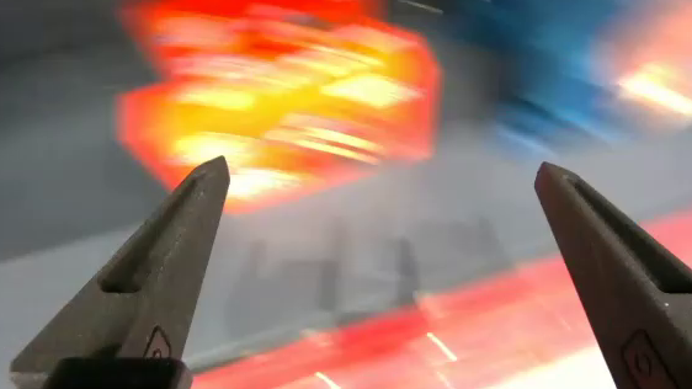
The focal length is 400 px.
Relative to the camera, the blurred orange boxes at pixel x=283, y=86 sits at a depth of 28.1 cm.
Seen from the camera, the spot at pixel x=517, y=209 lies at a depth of 31.3 cm.
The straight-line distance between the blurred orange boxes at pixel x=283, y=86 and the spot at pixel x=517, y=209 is 20.1 cm.
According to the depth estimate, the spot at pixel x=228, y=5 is 33.2 cm from the camera.
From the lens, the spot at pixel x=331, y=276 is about 30.4 cm away.
